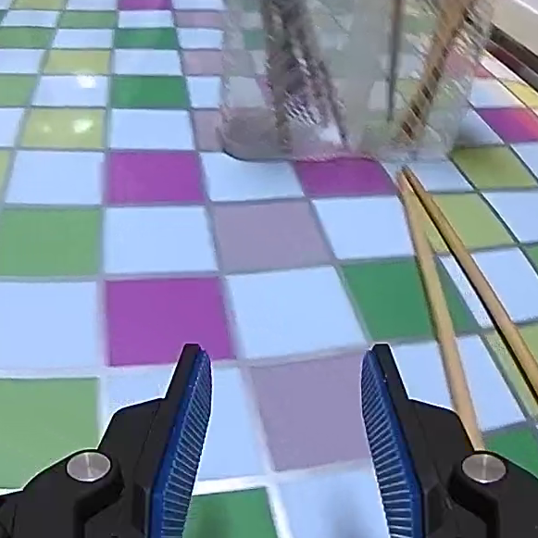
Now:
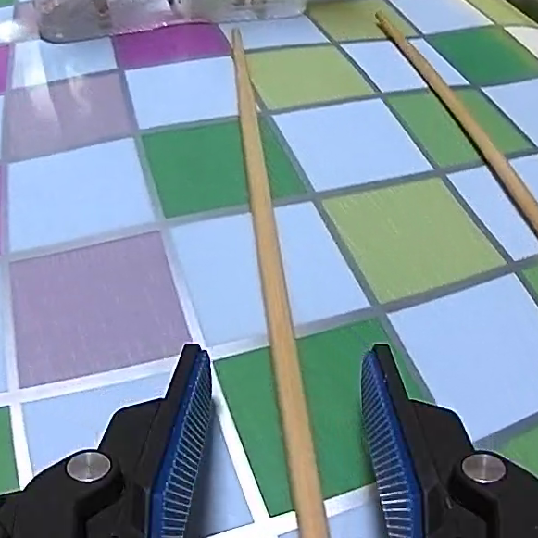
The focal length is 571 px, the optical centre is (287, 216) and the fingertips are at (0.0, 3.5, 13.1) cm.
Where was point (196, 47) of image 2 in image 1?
[366, 183]
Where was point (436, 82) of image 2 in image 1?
out of view
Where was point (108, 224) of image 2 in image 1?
[328, 342]
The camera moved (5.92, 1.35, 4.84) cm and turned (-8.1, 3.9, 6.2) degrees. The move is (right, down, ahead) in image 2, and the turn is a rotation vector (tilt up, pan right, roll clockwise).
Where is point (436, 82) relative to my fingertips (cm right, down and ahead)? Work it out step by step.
Same point in image 1: out of view, so can't triangulate
Depth ≈ 24.3 cm
Right of the camera ≈ 6.6 cm
Down from the camera ≈ -5.9 cm
Offset = (right, down, depth) − fingertips = (6.6, -5.9, 24.3) − (0.0, 3.5, 13.1) = (6.6, -9.4, 11.2) cm
Between the fingers? no
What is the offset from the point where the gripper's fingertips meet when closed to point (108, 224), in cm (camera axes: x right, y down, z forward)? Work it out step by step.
Same point in image 1: (328, 342)
Lens distortion: small
Corrected for the turn = (328, 342) rotated by (8.1, -3.9, -6.2) degrees = (297, 256)
Parallax in x = 297 − 108 = 189 px
Pixels from centre = 297 − 287 = 10 px
Depth = (focal length × move right − pixels from centre × move ahead) ÷ parallax = (571 × 5.92 − 10 × 4.84) ÷ 189 = (3380.32 − 48.4) ÷ 189 = 3331.92 ÷ 189 = 17.6 cm
Right of the camera ≈ -5.7 cm
Down from the camera ≈ 0.3 cm
Offset = (right, down, depth) − fingertips = (-5.7, 0.3, 17.6) − (0.0, 3.5, 13.1) = (-5.7, -3.2, 4.5) cm
Between the fingers? no
